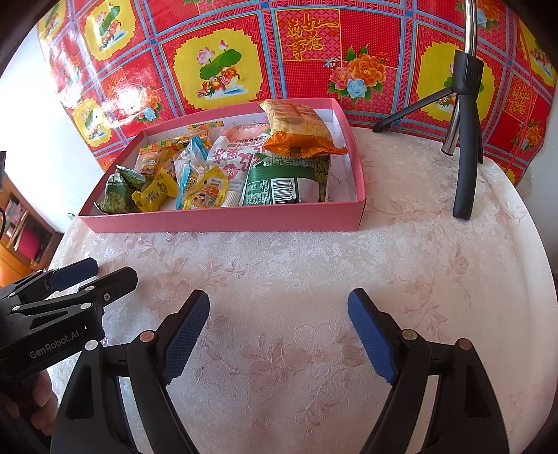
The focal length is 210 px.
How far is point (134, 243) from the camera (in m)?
0.16
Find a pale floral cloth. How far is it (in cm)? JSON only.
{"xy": [278, 375], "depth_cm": 9.9}
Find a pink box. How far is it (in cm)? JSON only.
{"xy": [341, 213], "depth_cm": 12.7}
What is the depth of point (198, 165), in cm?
16.4
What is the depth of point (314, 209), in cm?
12.5
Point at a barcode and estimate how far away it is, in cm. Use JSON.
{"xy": [283, 191], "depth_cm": 12.9}
